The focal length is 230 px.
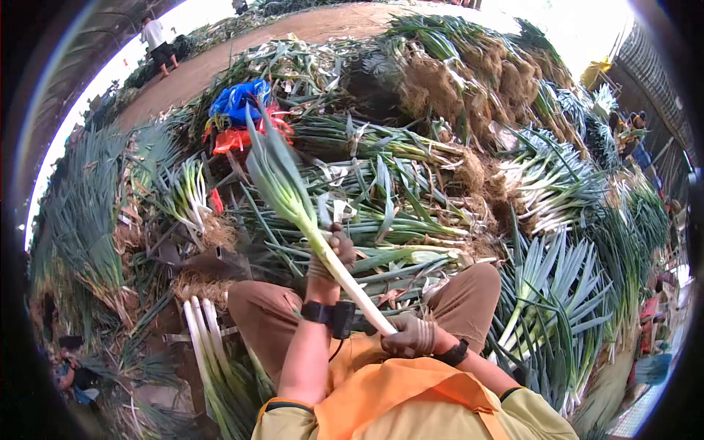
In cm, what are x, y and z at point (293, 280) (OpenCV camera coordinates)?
(-24.1, 19.5, 77.4)

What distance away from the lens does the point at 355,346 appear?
0.456 m

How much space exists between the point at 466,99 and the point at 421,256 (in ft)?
3.620

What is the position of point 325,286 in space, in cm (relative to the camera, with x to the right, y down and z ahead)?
(-6.3, 11.0, 40.0)

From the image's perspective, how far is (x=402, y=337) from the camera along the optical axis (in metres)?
0.352

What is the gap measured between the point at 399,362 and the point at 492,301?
1.136 feet

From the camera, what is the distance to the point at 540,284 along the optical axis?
0.632 metres

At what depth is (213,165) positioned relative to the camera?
3.366 ft

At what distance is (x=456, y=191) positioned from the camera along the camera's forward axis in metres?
1.068

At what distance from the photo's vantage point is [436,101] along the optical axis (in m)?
1.141

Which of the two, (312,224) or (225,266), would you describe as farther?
(225,266)

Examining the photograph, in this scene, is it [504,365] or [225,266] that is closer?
[504,365]

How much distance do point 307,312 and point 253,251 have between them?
703 millimetres

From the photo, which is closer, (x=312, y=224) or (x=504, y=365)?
(x=312, y=224)

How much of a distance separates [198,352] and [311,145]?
1.101 m

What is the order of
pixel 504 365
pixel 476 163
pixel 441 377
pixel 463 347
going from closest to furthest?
pixel 441 377 → pixel 463 347 → pixel 504 365 → pixel 476 163

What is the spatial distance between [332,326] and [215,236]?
574 millimetres

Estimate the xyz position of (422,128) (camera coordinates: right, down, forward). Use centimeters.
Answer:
(37.3, -58.6, 122.5)

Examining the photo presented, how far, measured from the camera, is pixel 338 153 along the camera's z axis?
42.70 inches

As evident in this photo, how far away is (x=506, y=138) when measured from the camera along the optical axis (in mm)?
1306

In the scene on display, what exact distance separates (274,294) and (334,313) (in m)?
0.238

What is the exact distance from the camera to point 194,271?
2.249ft

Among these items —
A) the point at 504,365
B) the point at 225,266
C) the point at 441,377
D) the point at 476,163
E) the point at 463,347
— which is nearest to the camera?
the point at 441,377
